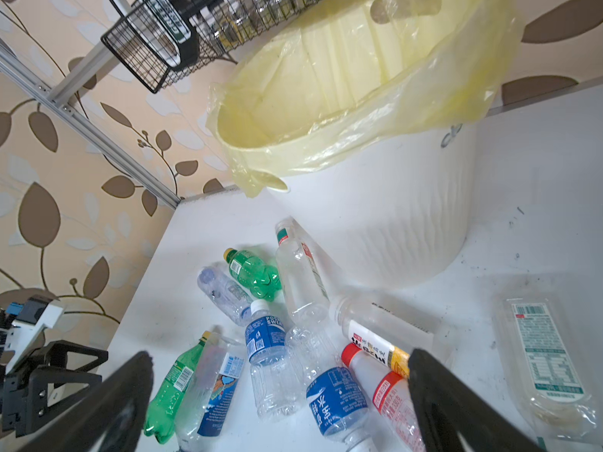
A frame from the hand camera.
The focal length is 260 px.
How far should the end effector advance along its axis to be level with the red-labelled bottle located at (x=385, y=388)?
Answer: 11.4 cm.
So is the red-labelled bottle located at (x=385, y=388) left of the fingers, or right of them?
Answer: Right.
